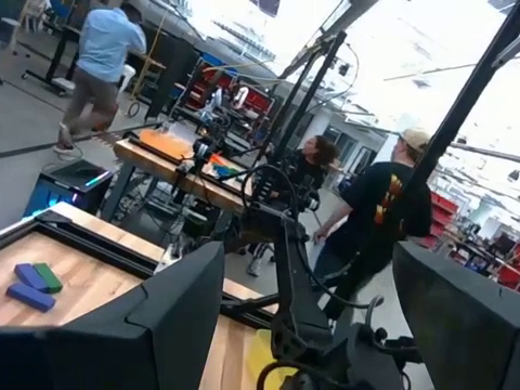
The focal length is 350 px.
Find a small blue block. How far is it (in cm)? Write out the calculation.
Pixel: (20, 291)
Endpoints: (9, 287), (52, 306)
Apparent size = √((52 − 9)² + (306 − 287)²) = 47 px
Real size ≈ 7.7 cm
Depth = focal length × real size ÷ apparent size = 350 × 7.7 ÷ 47 = 57.3 cm
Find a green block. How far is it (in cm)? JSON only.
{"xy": [41, 267], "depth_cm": 68.3}
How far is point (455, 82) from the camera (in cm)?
474.2
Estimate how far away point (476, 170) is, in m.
4.921
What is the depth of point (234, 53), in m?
5.212
